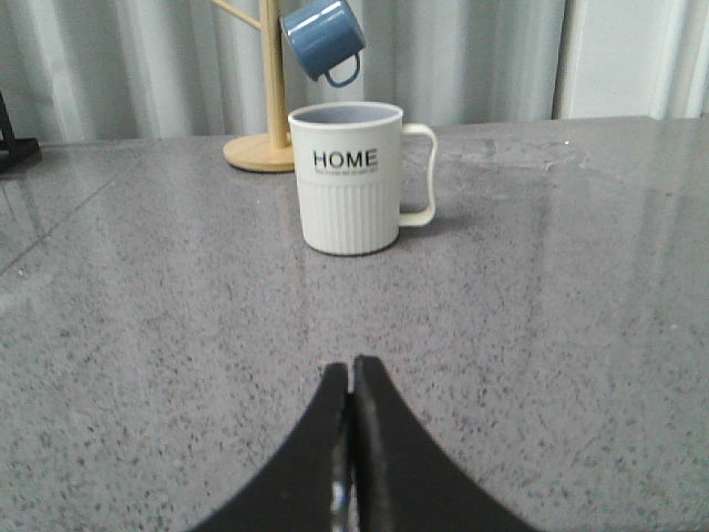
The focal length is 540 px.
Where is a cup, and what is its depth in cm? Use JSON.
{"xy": [346, 141], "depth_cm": 36.4}
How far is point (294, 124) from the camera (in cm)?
37.9
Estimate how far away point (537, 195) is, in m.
0.506
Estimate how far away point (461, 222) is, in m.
0.456
